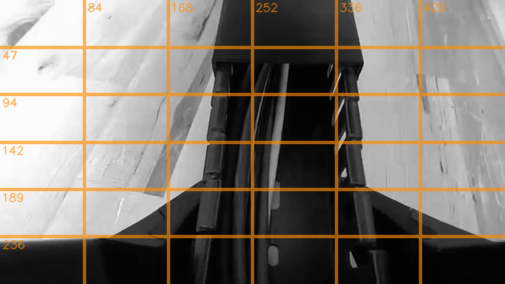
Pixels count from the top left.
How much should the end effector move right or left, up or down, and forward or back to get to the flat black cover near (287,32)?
Right by 0.1 in, up by 2.4 in and forward by 0.1 in.
